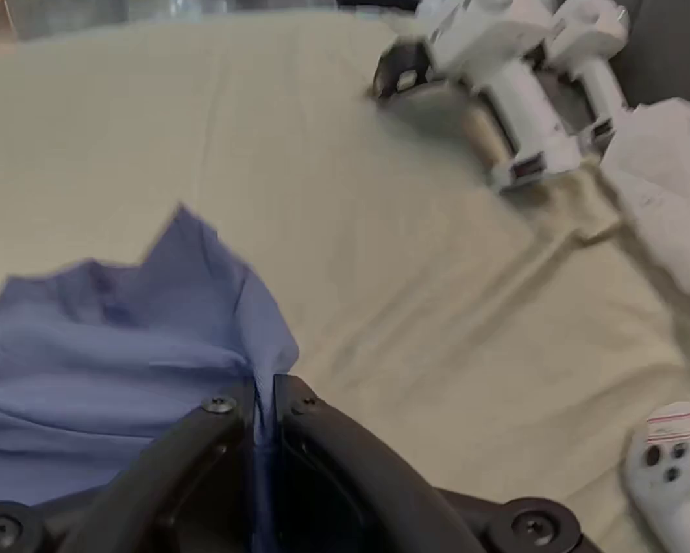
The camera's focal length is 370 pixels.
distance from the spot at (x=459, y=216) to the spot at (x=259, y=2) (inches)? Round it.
I'd say 111 in.

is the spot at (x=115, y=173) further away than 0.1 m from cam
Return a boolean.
true

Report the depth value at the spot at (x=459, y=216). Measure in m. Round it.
Around 0.30 m.

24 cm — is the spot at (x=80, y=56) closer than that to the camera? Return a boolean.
false

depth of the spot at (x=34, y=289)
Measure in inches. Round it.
I'd estimate 7 in.

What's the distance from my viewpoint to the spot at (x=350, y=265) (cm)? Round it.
The depth is 25 cm.

